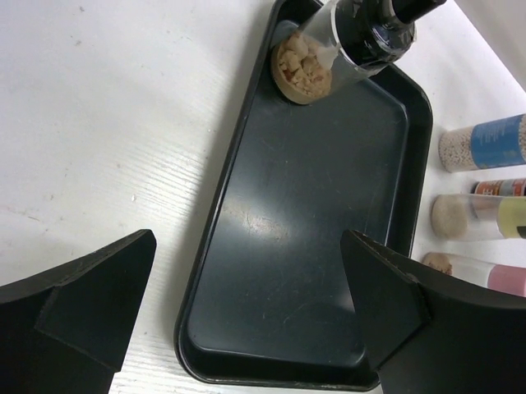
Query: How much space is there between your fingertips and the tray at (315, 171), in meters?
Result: 0.18 m, roughly.
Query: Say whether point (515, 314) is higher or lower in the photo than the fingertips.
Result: Point (515, 314) is lower in the photo.
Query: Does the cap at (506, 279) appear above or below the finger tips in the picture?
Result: The cap at (506, 279) appears below the finger tips in the picture.
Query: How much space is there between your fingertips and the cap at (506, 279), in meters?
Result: 0.32 m, roughly.
